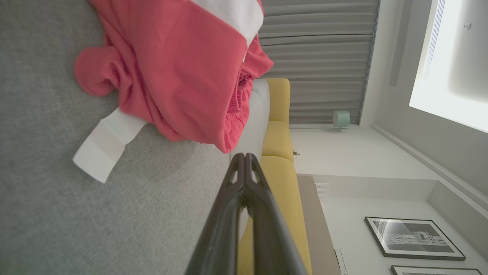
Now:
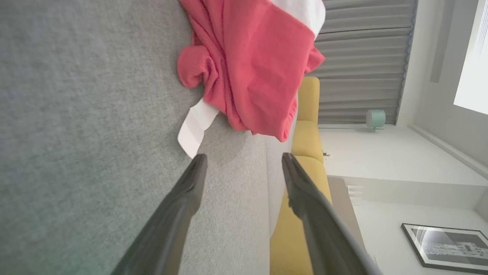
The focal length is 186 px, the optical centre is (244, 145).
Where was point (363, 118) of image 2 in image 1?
[330, 118]
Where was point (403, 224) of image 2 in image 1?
[366, 218]
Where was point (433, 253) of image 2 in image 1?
[392, 243]
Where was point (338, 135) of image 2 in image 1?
[308, 135]
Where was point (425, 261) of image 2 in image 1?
[386, 251]
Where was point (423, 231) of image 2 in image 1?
[384, 223]
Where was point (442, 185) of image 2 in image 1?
[400, 180]
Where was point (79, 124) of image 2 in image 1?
out of view
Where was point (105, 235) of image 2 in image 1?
out of view
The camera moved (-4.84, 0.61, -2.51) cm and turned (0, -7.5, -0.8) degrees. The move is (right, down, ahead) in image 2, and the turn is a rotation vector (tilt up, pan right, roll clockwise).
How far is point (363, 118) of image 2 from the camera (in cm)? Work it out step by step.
Same point in image 1: (330, 118)
Lens distortion: small
With the camera's turn undone = (330, 118) rotated by (0, 7.5, 0.8) degrees = (362, 117)
Parallax in x = 362 - 363 = -1 px, too small to triangulate
Depth by eye: about 363.0 cm
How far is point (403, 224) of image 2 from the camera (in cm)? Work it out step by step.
Same point in image 1: (366, 218)
Lens distortion: too large to triangulate
Depth by eye: about 168.9 cm
